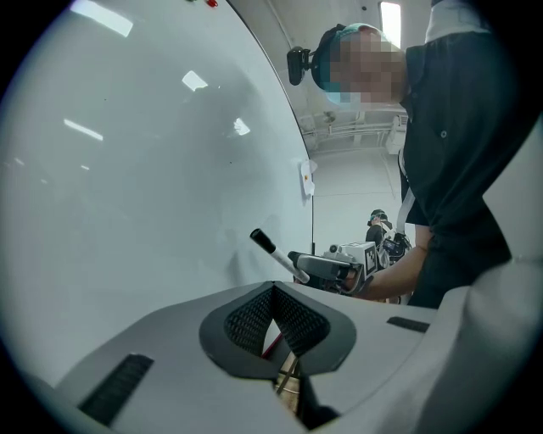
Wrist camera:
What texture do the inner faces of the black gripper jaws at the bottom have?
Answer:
They have a fine, grid-like texture of small bumps or holes.
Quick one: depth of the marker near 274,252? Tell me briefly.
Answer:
Approximately 16.6 centimeters.
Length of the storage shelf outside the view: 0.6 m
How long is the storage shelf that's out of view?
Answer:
0.6 m
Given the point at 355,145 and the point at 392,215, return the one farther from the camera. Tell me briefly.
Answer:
The more distant is the point at 355,145.
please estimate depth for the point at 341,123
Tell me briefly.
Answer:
It's about 181.6 centimeters away.
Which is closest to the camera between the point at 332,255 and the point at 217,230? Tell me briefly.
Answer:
Looks like the point at 217,230.
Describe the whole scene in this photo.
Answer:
A fisheye view from a gripper shows a large, glossy white surface filling the left side and a pale room beyond it. On the right, a person in a dark short-sleeved top wears a head-mounted device and reaches toward the surface, with a handheld device and a black-and-white marker near their hand. Another person wearing headgear is visible in the background.
